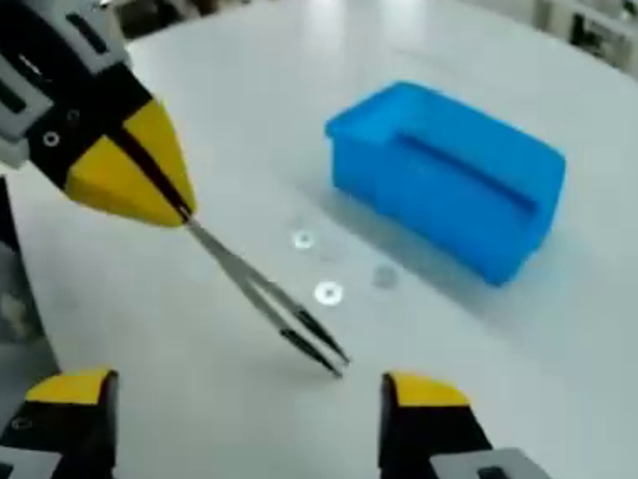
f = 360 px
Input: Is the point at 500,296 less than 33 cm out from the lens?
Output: yes
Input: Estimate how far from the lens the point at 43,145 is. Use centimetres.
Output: Looks like 9.2 cm.
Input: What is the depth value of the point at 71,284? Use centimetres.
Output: The point at 71,284 sits about 21.0 cm away.
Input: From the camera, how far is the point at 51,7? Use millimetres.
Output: 92 mm from the camera.
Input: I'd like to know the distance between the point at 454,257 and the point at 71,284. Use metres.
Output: Around 0.271 m, point to point.
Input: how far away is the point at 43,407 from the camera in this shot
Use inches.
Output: Roughly 2.6 in from the viewpoint.
